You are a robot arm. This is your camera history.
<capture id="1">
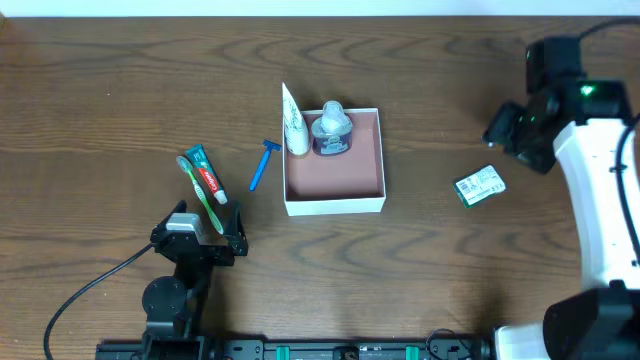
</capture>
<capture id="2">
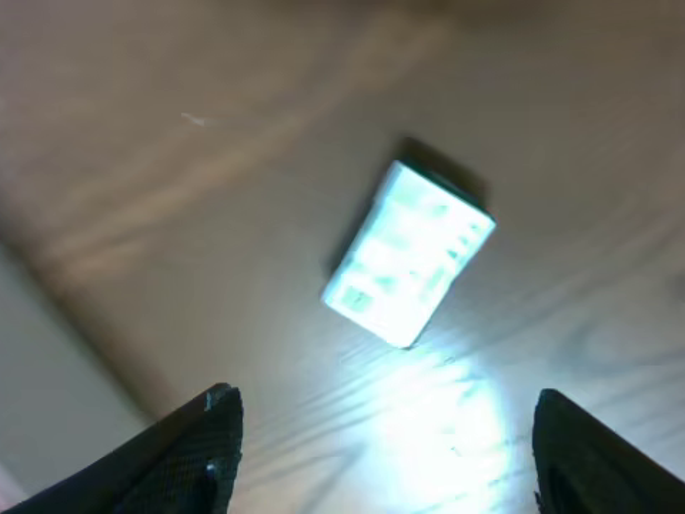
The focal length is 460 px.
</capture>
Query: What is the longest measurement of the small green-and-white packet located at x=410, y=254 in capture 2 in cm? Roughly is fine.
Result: 9
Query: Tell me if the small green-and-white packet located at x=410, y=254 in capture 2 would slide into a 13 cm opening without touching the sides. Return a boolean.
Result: true
